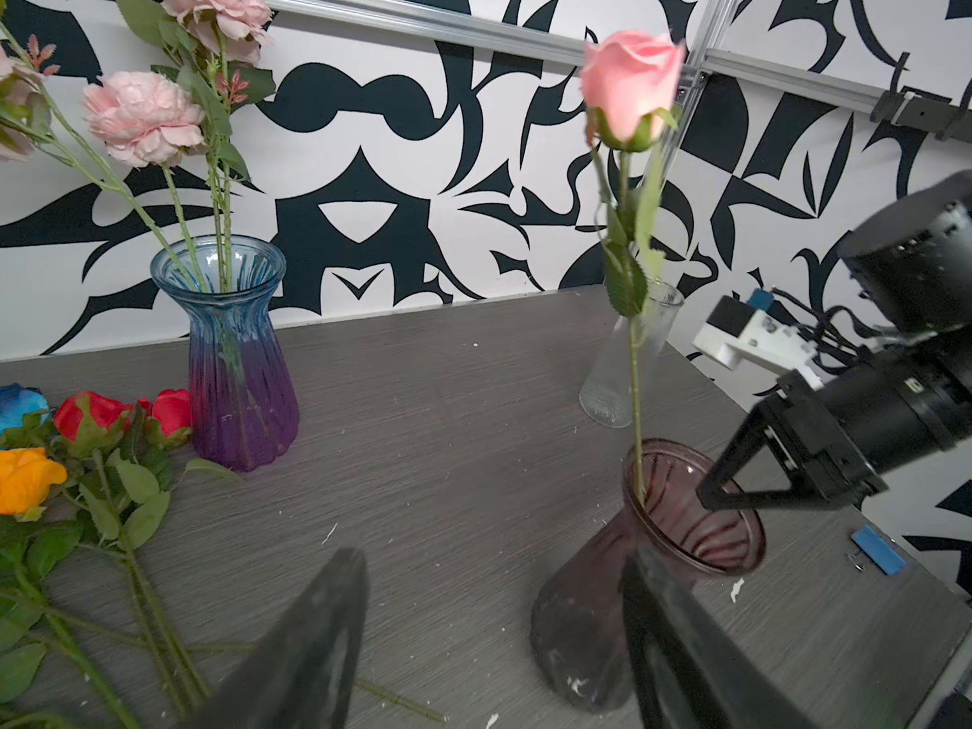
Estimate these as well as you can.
Straight-line range from the fingertips to the vase at pixel x=242, y=395: 40.8cm.
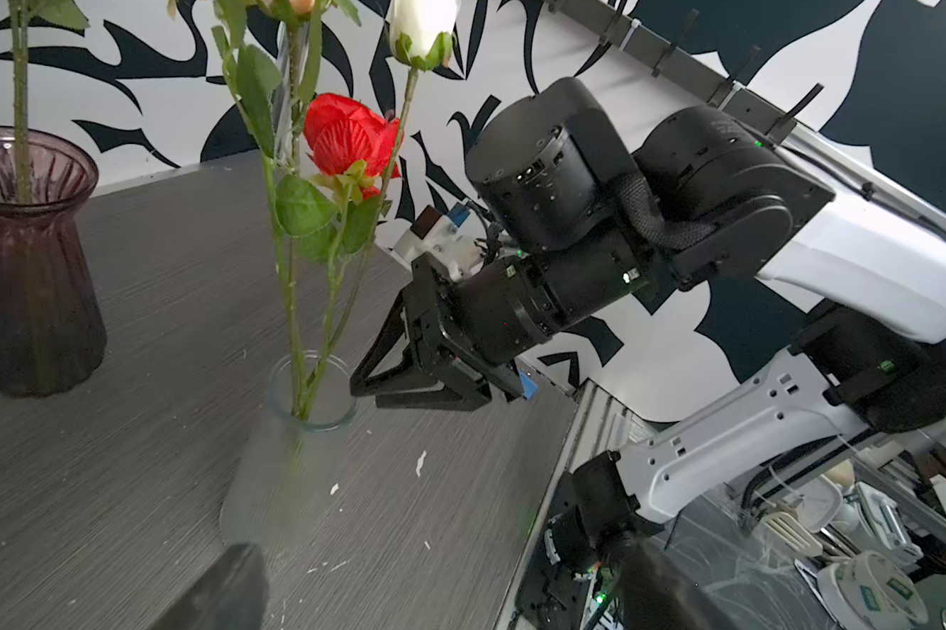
Straight-line range from the fingertips to the big leaf at pixel x=304, y=208: 23.6cm.
